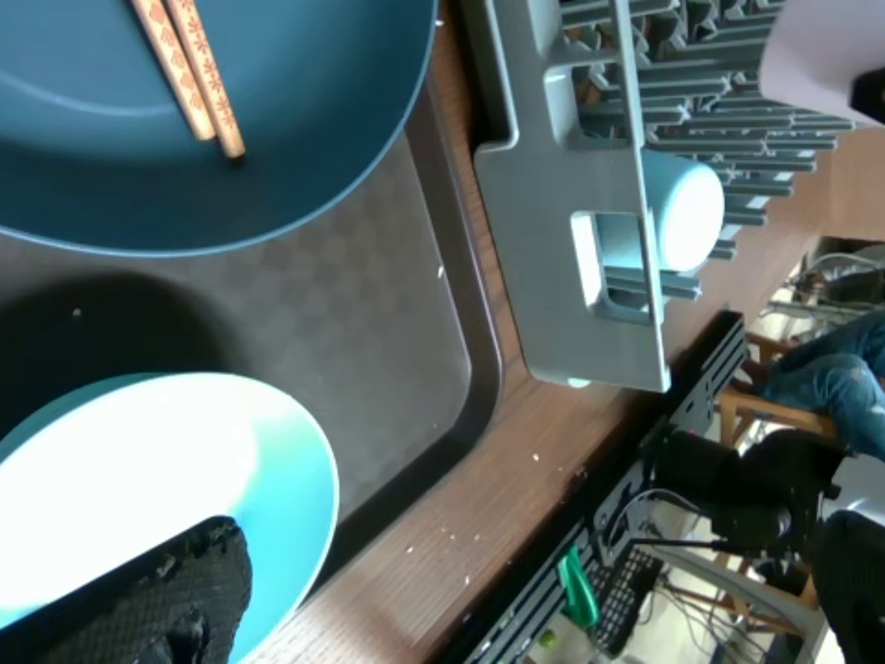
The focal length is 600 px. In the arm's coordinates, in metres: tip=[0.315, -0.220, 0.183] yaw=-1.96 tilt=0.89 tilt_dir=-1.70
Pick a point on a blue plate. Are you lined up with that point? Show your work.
Blue plate: at (72, 166)
Going straight down, the gripper lands at: (120, 334)
Offset right in the image ≈ -0.008 m
Offset up in the image ≈ 0.058 m
Image right, in the arm's axes = (cos(yaw), sin(yaw)) = (cos(-1.96), sin(-1.96)) = (-0.379, -0.925)
Image up, in the arm's axes = (-sin(yaw), cos(yaw)) = (0.925, -0.379)
Move = offset right × image right + offset up × image up = -0.008 × (-0.379, -0.925) + 0.058 × (0.925, -0.379) = (0.057, -0.015) m
Target = tip + move = (0.315, -0.220) + (0.057, -0.015) = (0.372, -0.235) m
Length of the move = √(0.057² + (-0.015)²) = 0.059 m
Lined up (within 0.02 m)? 0.059 ≥ 0.02, so no
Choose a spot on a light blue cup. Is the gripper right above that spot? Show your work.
Light blue cup: at (65, 460)
Going straight down, the gripper lands at: (120, 334)
Offset right in the image ≈ -0.023 m
Offset up in the image ≈ -0.039 m
Image right, in the arm's axes = (cos(yaw), sin(yaw)) = (cos(-1.96), sin(-1.96)) = (-0.379, -0.925)
Image up, in the arm's axes = (-sin(yaw), cos(yaw)) = (0.925, -0.379)
Move = offset right × image right + offset up × image up = -0.023 × (-0.379, -0.925) + (-0.039) × (0.925, -0.379) = (-0.027, 0.036) m
Target = tip + move = (0.315, -0.220) + (-0.027, 0.036) = (0.288, -0.184) m
Length of the move = √((-0.027)² + 0.036²) = 0.045 m
Lined up (within 0.02 m)? 0.045 ≥ 0.02, so no
